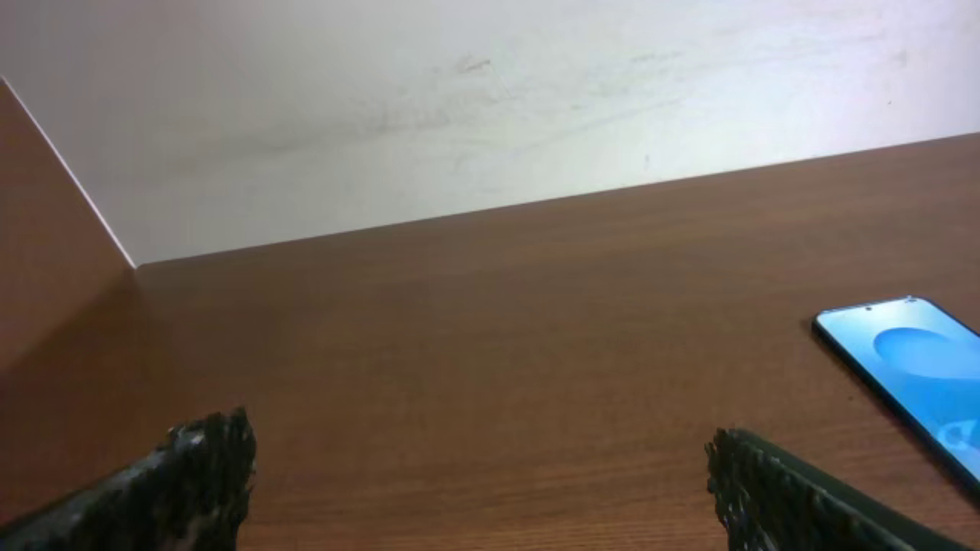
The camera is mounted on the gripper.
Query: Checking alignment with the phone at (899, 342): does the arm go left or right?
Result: right
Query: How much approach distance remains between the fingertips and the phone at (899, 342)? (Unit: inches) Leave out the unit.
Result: 7.5
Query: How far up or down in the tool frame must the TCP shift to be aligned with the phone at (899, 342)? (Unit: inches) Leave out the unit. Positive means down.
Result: 4.0
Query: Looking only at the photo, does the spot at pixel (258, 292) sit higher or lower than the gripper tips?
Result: higher
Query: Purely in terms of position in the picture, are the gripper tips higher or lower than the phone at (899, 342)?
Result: lower
